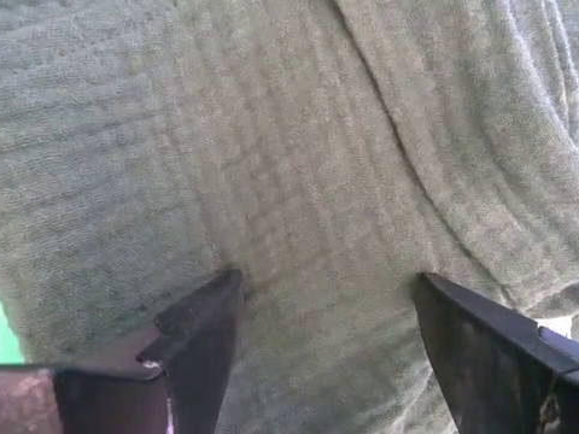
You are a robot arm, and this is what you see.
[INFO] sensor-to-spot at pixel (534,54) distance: 10 cm
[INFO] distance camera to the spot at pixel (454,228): 10 cm
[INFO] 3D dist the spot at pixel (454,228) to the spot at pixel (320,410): 6 cm
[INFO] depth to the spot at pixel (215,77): 10 cm
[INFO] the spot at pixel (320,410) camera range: 10 cm
